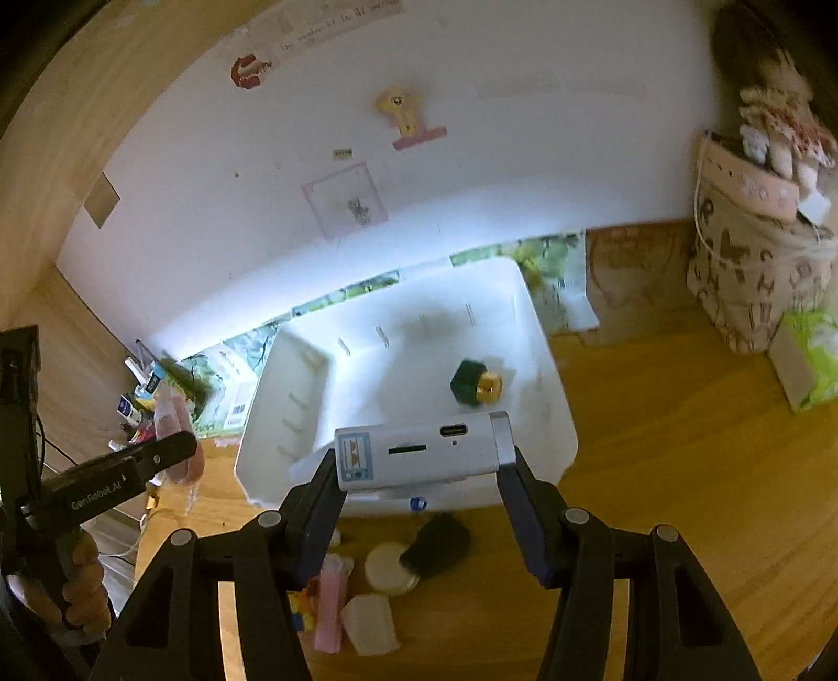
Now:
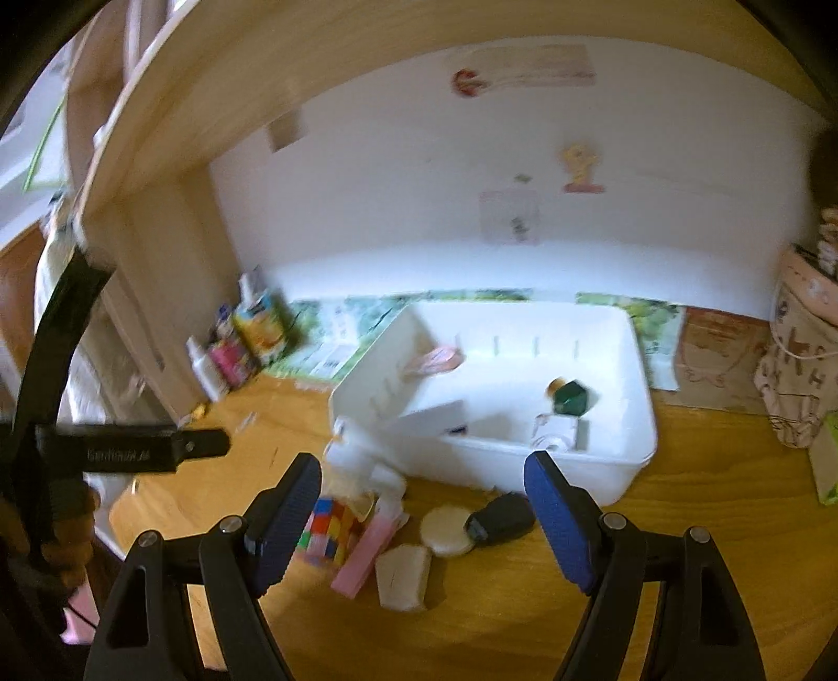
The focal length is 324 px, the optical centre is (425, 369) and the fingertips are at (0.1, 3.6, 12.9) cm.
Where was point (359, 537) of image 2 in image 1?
[318, 598]
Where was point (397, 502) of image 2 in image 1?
[334, 553]
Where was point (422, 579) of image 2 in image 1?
[387, 620]
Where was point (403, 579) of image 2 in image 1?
[370, 626]
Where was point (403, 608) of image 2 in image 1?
[380, 652]
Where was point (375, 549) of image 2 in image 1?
[334, 605]
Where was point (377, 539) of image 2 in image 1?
[333, 595]
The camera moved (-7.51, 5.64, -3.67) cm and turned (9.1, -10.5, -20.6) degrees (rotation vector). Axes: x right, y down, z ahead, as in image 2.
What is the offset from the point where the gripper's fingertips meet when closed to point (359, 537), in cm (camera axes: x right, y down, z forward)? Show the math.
In image 1: (318, 598)
Lens distortion: too large to triangulate
Depth by eye: about 26.6 cm
Right of the camera: about -6.1 cm
Down from the camera: about 15.5 cm
From the fingertips = (right, down, depth) - fingertips = (-6.1, 15.5, 26.6) - (0.1, 3.6, 12.9) = (-6.2, 11.9, 13.7) cm
Would closing now pinch that exact spot? no
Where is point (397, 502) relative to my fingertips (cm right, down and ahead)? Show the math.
In image 1: (334, 553)
Lens distortion: too large to triangulate
Depth by eye: about 27.8 cm
Right of the camera: about -2.5 cm
Down from the camera: about 12.1 cm
From the fingertips = (right, down, depth) - fingertips = (-2.5, 12.1, 27.8) - (0.1, 3.6, 12.9) = (-2.6, 8.5, 14.9) cm
Would closing now pinch that exact spot? no
